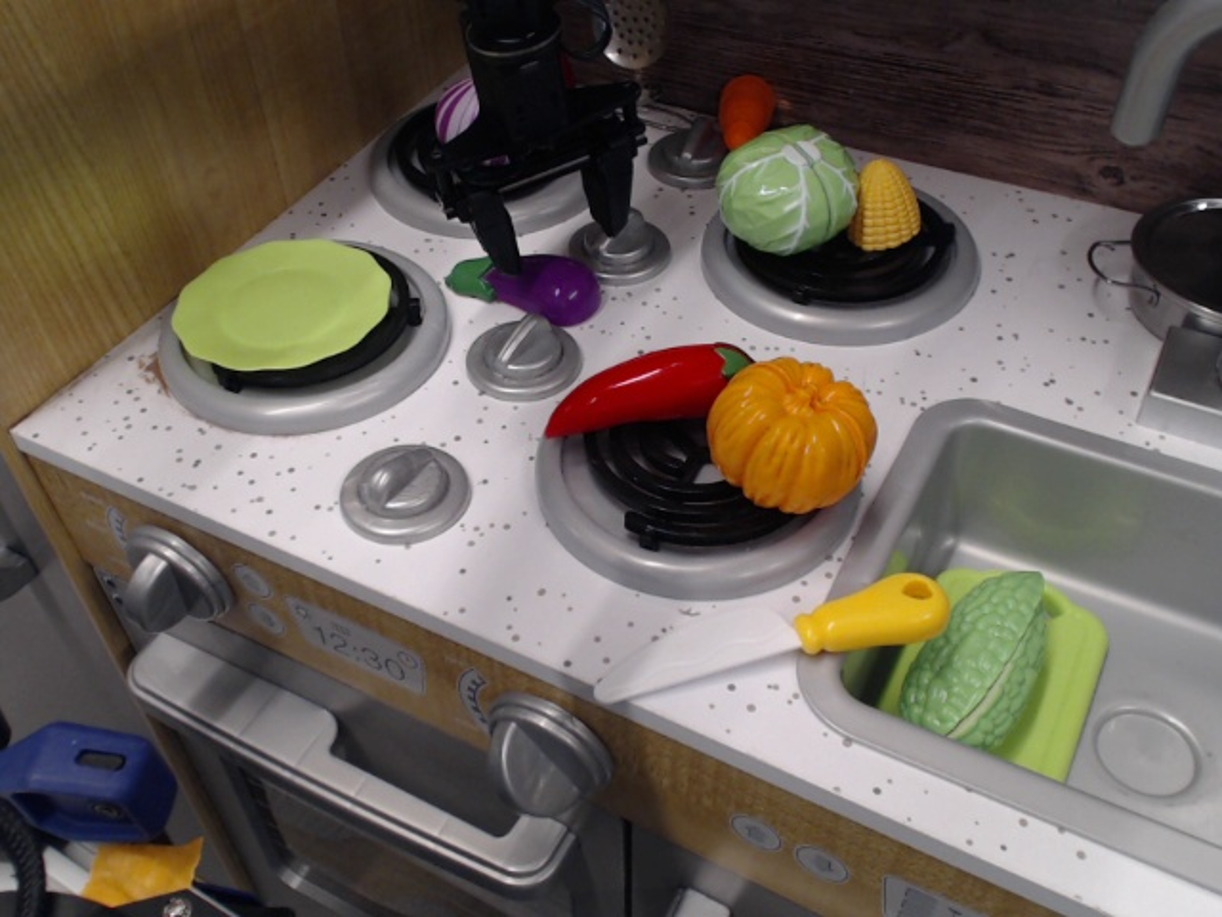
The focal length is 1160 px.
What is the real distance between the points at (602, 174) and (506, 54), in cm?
8.5
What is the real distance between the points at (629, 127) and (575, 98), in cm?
2.8
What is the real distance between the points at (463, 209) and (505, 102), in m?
0.06
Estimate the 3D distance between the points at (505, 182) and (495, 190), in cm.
0.8
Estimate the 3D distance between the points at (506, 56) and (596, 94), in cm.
6.6
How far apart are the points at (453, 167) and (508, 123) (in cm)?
3.1
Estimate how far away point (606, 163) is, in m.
0.53
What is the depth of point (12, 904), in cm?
26.1
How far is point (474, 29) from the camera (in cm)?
47.2
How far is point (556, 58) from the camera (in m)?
0.48
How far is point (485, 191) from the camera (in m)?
0.51
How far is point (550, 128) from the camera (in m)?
0.51
